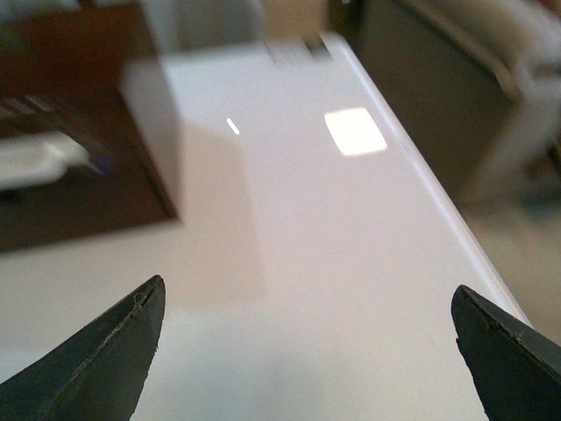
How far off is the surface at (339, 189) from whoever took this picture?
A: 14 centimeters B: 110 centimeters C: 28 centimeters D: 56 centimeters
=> D
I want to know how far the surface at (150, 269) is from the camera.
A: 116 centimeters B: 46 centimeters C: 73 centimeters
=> B
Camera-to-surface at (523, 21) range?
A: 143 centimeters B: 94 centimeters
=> B
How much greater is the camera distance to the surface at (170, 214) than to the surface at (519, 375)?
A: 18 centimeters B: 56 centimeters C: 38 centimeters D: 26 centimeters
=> C
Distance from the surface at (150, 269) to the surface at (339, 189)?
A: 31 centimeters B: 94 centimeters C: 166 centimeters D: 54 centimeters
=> A
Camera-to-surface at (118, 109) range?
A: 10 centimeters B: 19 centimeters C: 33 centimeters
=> C
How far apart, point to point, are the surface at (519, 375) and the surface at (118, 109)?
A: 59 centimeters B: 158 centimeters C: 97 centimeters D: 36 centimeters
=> D
